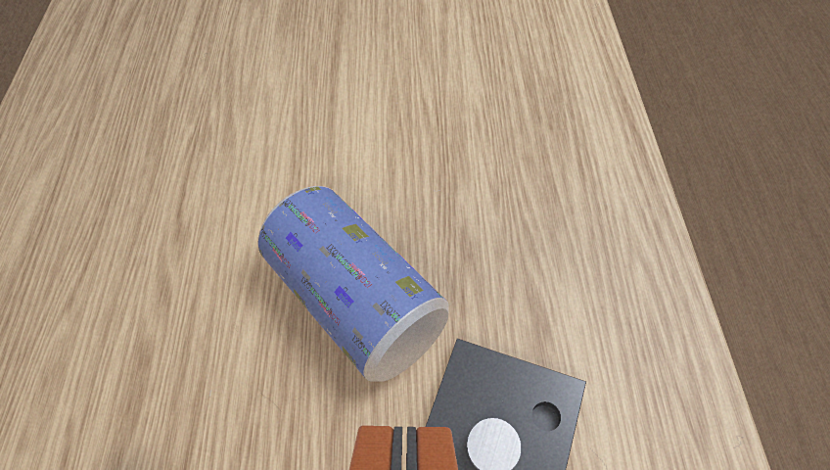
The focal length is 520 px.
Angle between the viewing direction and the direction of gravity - 30 deg
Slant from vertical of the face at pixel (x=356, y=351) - 33 deg
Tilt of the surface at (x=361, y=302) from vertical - 76 deg
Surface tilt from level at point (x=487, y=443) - 0 deg
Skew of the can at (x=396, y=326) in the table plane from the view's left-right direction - 48 deg
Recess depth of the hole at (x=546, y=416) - 0.01 m
